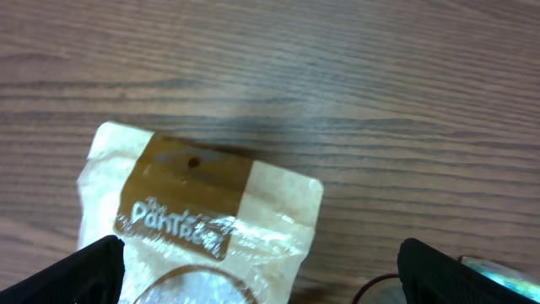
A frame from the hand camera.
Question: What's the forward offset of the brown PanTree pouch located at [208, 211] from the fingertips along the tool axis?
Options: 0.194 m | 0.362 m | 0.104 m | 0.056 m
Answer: 0.056 m

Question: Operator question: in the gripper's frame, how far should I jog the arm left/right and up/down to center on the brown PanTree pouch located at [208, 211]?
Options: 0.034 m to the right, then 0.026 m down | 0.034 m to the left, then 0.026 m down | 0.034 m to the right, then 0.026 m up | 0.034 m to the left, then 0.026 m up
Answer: 0.034 m to the left, then 0.026 m down

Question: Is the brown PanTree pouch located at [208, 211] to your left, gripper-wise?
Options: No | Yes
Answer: Yes

